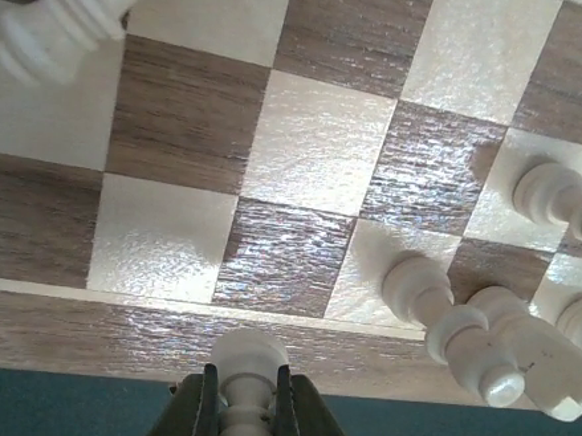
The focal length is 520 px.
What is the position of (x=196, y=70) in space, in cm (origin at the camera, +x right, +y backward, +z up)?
(-2.0, -10.7, 3.1)

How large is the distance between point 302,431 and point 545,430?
191mm

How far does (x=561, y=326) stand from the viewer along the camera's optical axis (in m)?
0.159

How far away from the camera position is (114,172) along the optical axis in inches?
4.36

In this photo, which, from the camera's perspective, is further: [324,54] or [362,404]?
[362,404]

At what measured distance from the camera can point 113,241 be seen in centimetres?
11.7

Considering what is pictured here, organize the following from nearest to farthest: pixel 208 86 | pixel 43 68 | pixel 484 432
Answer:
pixel 43 68 < pixel 208 86 < pixel 484 432

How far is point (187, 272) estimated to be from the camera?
0.125 meters

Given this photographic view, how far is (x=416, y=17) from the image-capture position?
114 millimetres

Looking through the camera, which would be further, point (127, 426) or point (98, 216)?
point (127, 426)

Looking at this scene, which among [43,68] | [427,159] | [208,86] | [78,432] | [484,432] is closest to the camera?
[43,68]

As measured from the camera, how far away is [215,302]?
130mm

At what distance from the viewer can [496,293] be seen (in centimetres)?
14.7

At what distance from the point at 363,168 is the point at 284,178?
0.019m

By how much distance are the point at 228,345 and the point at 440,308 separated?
0.053 meters

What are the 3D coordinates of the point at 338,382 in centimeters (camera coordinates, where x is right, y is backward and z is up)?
(1.3, -15.0, -4.7)

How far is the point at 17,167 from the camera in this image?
0.105 meters

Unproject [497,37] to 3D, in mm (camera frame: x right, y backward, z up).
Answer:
(46, -120, 40)

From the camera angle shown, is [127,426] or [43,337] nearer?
[43,337]

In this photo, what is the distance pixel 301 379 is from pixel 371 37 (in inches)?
2.86

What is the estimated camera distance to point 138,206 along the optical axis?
115 millimetres

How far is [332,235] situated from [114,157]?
55 mm

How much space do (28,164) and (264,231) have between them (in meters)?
0.055
